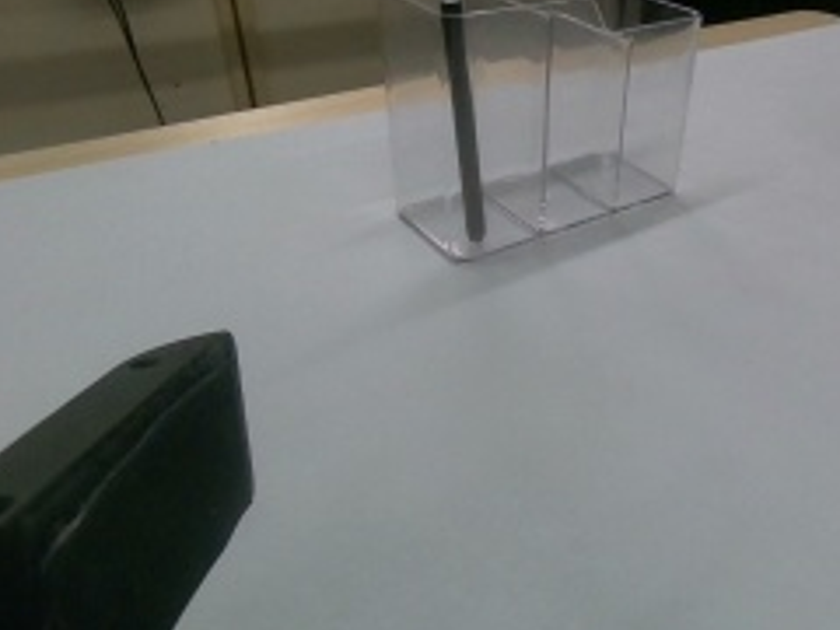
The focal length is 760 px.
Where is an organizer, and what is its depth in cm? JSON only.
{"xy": [579, 50], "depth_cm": 29.4}
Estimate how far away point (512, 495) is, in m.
0.22
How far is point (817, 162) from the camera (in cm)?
40.6
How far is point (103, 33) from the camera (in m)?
1.26
